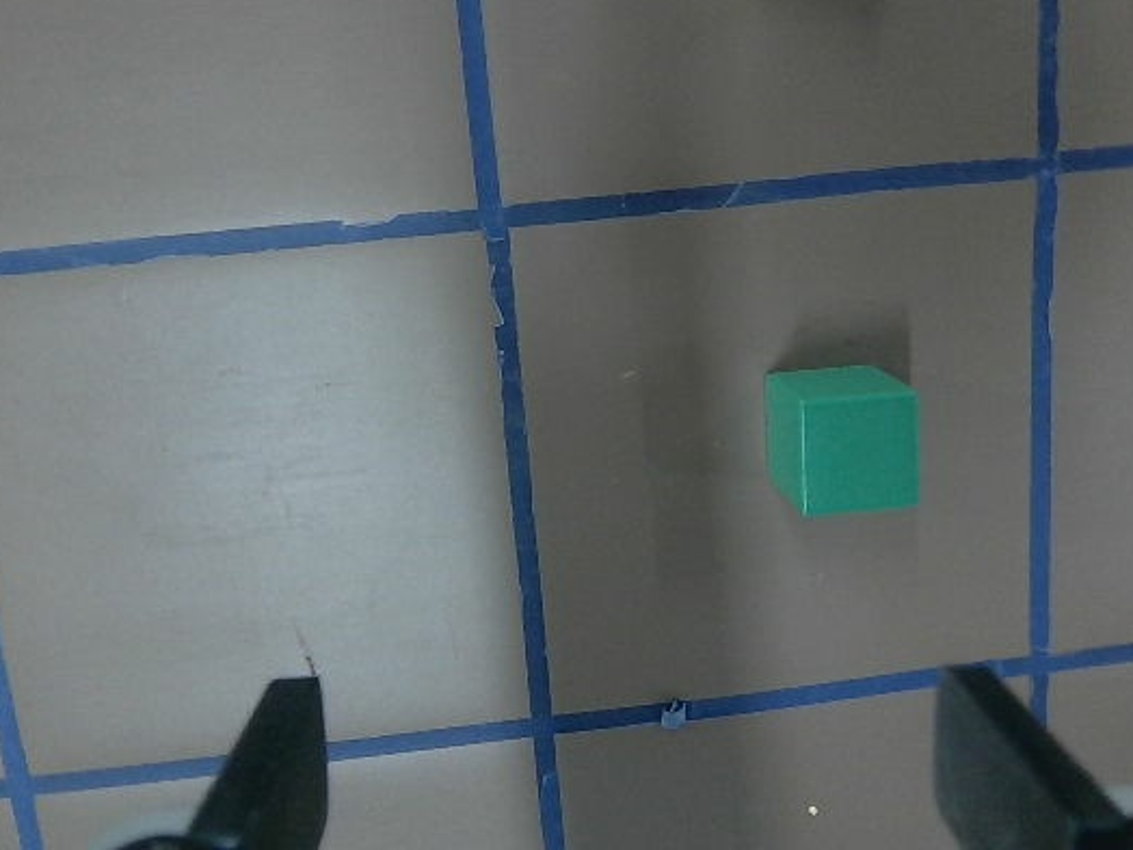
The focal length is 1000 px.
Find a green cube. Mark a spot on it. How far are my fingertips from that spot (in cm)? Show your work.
Where the fingertips would meet: pixel (622, 694), depth ≈ 16.0 cm
Green cube: pixel (842, 437), depth ≈ 39.9 cm
Ahead = object depth - fingertip depth = 39.9 - 16.0 = 23.9 cm
Right of the fingertips ≈ 10.6 cm
Down from the fingertips ≈ -1.7 cm
Total distance = sqrt(ahead^2 + right^2 + down^2) = sqrt(23.9^2 + 10.6^2 + (-1.7)^2) = 26.2 cm
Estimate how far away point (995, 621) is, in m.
0.48
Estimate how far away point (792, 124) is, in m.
0.42
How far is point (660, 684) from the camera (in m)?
0.47
